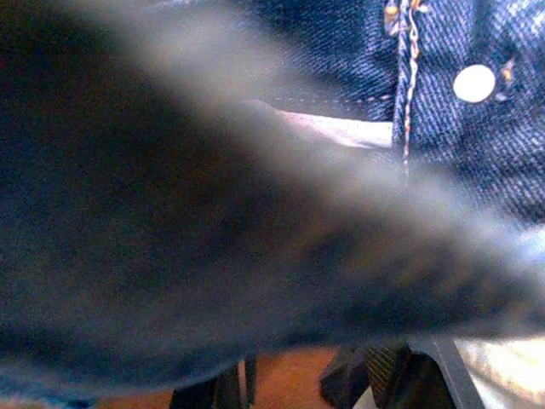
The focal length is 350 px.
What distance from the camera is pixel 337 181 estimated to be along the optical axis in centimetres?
8.9

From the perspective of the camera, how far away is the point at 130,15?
84 mm

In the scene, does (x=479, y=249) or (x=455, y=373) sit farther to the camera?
(x=479, y=249)

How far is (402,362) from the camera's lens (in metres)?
0.069

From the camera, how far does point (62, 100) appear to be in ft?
0.222

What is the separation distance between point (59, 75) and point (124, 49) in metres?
0.014

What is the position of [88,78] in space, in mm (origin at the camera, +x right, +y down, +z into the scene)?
(-37, -24, 69)

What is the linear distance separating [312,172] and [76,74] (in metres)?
0.056

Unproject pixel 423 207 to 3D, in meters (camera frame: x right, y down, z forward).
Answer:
(0.043, 0.002, 0.097)

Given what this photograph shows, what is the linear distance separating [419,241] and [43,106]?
0.092m

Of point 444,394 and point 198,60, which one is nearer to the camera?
point 444,394

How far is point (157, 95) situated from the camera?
0.076 metres

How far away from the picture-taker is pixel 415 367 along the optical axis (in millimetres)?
67

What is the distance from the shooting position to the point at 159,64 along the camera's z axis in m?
0.080

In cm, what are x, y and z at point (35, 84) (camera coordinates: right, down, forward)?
(-4.5, -2.2, 6.5)

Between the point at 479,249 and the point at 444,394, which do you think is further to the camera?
the point at 479,249

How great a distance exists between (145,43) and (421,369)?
92 mm

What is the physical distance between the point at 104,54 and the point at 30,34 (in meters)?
0.013

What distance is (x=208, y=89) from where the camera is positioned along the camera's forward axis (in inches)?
3.53

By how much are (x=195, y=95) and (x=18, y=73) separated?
0.035 metres

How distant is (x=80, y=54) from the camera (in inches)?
2.68
